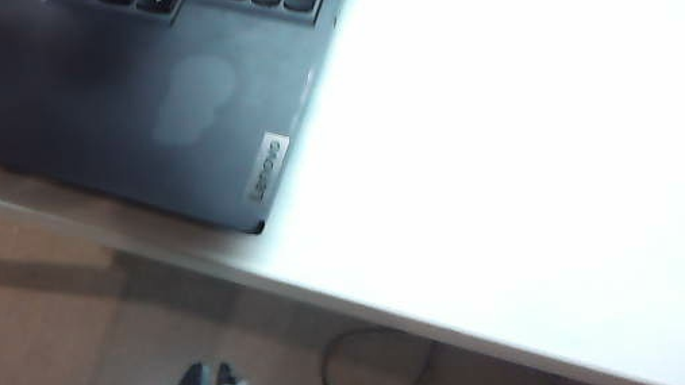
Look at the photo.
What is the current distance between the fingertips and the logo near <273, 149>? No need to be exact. 6 inches
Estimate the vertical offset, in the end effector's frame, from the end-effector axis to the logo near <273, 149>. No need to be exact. down 2 inches
